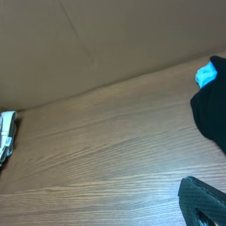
1. As seen in the photo, which lies farther from the camera: the surface at (84, 136) or the surface at (210, 159)? Reply in plain English.
Farther: the surface at (84, 136)
2. Based on this photo, what's the distance between the brown cardboard wall at (42, 44) and the surface at (10, 166)? I need it in inches. Reply in plain English.
It comes to 19.2 in.
3. Under 20 in from the camera, the brown cardboard wall at (42, 44)?
No
4. I want to know how far the surface at (27, 20) is from the surface at (210, 159). I need it in inches. Reply in plain English.
Straight line: 24.6 in.
5. Out of the surface at (26, 151) and the surface at (27, 20), which is closer in? Reply in plain English.
the surface at (27, 20)
